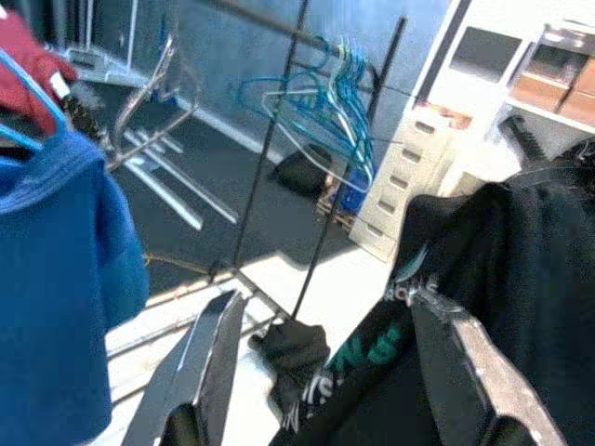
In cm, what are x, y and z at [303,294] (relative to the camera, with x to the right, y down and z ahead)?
(0.6, 21.0, 113.4)

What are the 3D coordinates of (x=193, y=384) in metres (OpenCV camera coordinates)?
(-0.021, 0.031, 0.073)

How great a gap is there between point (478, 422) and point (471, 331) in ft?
0.066

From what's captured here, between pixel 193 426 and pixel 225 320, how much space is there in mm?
28

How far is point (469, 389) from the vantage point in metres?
0.076

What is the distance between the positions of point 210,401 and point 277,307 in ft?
3.768

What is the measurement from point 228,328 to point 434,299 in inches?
2.20

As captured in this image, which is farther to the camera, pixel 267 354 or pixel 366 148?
pixel 267 354

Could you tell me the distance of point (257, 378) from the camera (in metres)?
1.100

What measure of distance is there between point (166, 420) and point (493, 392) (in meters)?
0.060

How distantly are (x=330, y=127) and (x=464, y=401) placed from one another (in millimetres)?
780

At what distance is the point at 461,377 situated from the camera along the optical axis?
0.260ft

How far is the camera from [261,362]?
1.151 meters

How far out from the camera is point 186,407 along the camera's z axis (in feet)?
0.225

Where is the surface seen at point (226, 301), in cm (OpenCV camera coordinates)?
(-2.0, 2.1, 10.2)

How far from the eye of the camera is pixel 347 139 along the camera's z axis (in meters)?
0.791

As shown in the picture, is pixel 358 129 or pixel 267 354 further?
pixel 267 354

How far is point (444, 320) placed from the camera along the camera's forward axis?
3.61 inches

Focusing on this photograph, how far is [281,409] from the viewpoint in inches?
40.04

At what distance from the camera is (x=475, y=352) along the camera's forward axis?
0.080m
